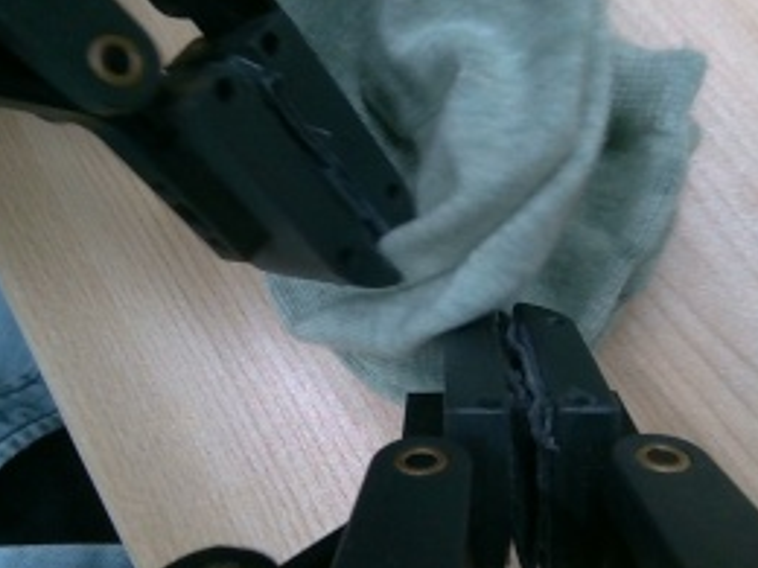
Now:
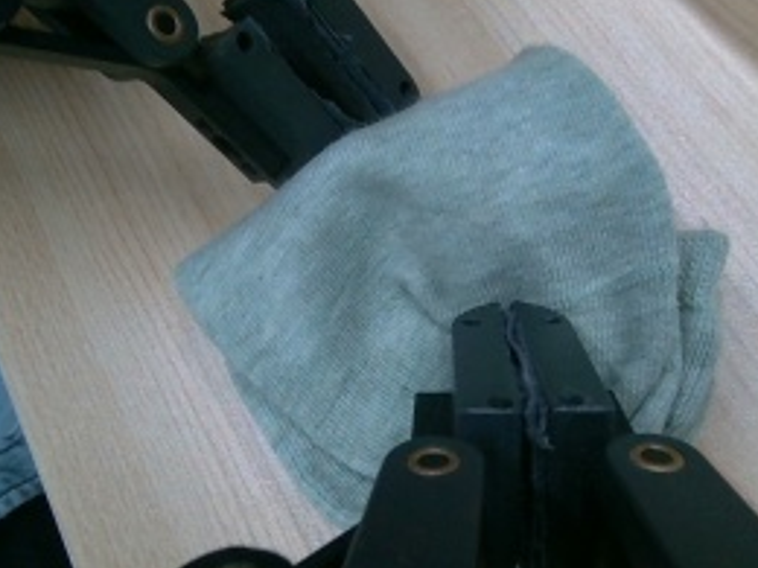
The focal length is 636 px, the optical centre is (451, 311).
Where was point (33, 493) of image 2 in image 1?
[53, 427]
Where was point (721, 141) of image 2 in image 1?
[704, 8]
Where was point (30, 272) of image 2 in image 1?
[26, 188]
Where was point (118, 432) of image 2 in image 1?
[122, 332]
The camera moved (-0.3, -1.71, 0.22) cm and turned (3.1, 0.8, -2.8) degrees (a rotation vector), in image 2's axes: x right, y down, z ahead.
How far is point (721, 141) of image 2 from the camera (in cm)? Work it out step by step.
Match in image 1: (704, 8)
Lens distortion: small
With the camera's turn undone = (704, 8) rotated by (-3.1, -0.8, 2.8) degrees = (701, 63)
Shift in y = 63 - 141 = -78 px
Pixels from centre = 63 - 311 = -248 px
Depth = (focal length * move down - pixels from centre * move ahead) / shift = (636 * (-1.71) - (-248) * 0.22) / (-78) = (-1087.56 - (-54.56)) / (-78) = -1033 / (-78) = 13.2 cm
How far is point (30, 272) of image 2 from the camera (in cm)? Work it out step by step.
Match in image 1: (26, 188)
Lens distortion: small
With the camera's turn undone = (26, 188) rotated by (-3.1, -0.8, 2.8) degrees = (23, 202)
Shift in y = 202 - 272 = -70 px
Pixels from centre = 202 - 311 = -109 px
Depth = (focal length * move down - pixels from centre * move ahead) / shift = (636 * (-1.71) - (-109) * 0.22) / (-70) = (-1087.56 - (-23.98)) / (-70) = -1063.58 / (-70) = 15.2 cm
